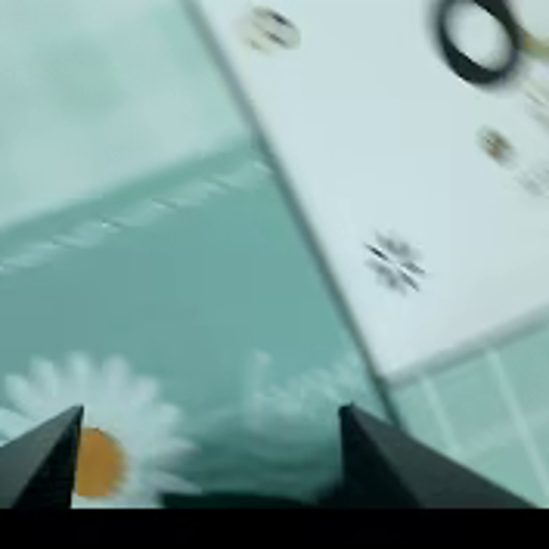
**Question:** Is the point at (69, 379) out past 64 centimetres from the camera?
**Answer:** No

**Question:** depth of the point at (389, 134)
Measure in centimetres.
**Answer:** The point at (389, 134) sits about 48.3 centimetres away.

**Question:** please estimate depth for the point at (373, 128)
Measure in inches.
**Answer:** It's roughly 18.9 inches from the lens.

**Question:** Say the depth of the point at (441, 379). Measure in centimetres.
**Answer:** Looks like 46.8 centimetres.

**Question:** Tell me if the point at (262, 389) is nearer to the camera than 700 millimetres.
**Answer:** Yes

